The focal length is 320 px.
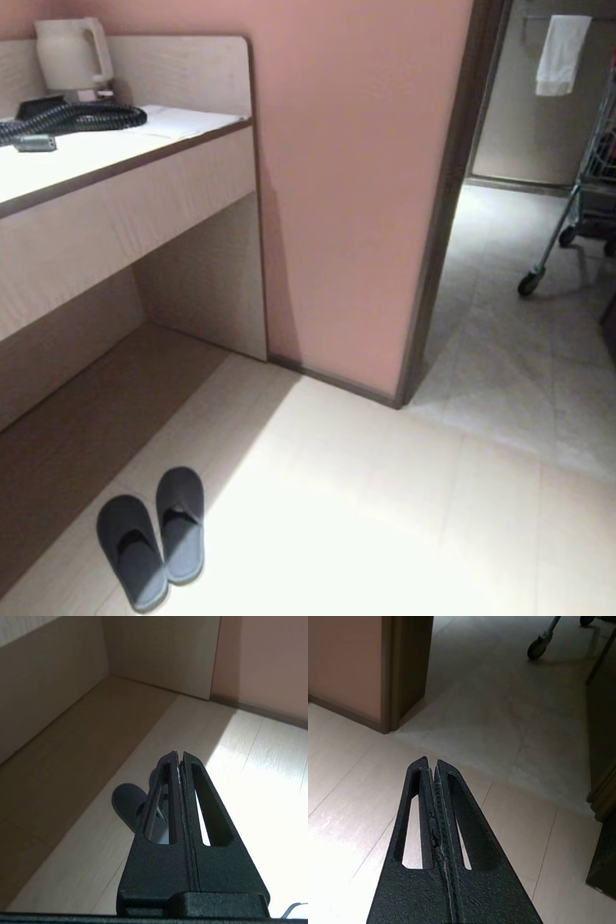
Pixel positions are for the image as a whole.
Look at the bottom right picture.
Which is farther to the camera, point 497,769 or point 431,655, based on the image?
point 431,655

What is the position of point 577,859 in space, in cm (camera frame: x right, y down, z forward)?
(29.4, 23.3, 89.4)

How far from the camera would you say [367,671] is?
0.95m

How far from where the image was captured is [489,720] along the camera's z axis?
1245mm

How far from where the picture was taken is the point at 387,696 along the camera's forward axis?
3.269ft

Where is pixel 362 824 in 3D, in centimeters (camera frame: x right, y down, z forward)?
(-26.4, 14.4, 83.0)

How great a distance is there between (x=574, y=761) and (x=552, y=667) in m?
0.66

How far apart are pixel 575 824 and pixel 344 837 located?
642 mm

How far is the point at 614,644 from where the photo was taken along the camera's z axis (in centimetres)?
190.3

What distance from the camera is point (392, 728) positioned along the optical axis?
3.589ft

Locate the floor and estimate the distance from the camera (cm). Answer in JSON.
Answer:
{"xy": [310, 810], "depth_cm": 82.3}

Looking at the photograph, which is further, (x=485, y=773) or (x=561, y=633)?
(x=561, y=633)

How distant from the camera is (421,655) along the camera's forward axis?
109.8cm

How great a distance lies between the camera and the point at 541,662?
65.16 inches

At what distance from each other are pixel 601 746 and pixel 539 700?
0.31m

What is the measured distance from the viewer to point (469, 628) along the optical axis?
71.46 inches

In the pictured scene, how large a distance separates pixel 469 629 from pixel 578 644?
590 millimetres

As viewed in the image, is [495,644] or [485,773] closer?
[485,773]
